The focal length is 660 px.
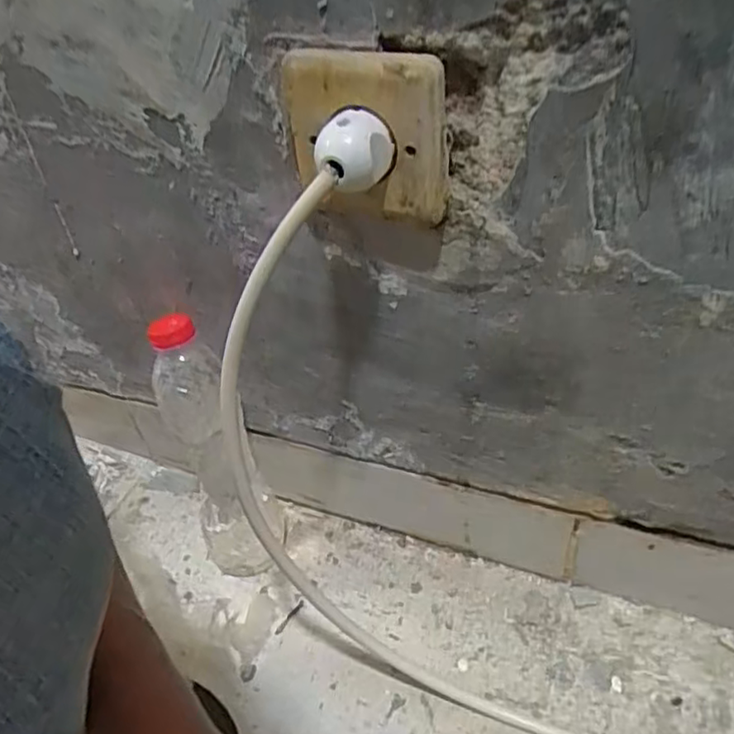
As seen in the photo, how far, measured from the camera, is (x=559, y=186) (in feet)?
0.979

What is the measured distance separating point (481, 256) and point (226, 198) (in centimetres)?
15.5

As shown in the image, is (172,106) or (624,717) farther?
(624,717)

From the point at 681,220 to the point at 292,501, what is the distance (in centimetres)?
41.4

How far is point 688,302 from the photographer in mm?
313

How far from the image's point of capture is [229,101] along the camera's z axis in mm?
346

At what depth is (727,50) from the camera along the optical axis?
0.794 ft

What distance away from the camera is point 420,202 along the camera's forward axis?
322 millimetres

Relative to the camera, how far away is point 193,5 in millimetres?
317

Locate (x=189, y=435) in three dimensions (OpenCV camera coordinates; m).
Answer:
(-0.129, 0.050, 0.477)

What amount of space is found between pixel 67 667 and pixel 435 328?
270mm

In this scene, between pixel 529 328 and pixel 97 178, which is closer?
pixel 529 328

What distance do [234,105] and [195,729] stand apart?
0.967 feet

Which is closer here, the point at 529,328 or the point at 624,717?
the point at 529,328

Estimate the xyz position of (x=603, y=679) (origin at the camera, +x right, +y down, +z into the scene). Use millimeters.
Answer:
(167, 220, 462)

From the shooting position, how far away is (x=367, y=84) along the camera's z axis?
0.286 metres

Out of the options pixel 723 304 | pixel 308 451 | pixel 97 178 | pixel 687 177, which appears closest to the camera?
pixel 687 177

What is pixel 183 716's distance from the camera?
263mm

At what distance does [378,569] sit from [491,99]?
15.30 inches

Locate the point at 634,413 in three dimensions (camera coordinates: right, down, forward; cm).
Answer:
(15.2, 2.7, 37.4)

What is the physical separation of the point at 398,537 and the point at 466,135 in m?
0.364

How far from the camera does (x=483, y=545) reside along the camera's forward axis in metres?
0.530

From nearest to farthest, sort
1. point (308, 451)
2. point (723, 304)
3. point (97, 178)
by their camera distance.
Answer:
point (723, 304)
point (97, 178)
point (308, 451)
